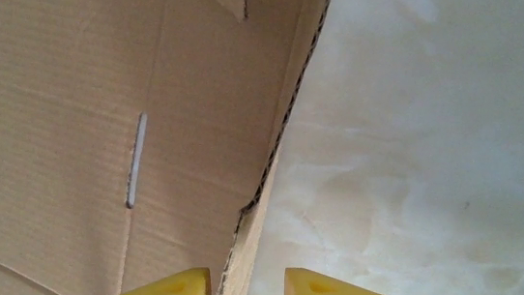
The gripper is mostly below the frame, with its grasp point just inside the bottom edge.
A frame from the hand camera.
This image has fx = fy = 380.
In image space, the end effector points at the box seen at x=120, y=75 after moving up.
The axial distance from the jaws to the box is 3 inches.
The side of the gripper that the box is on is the left.
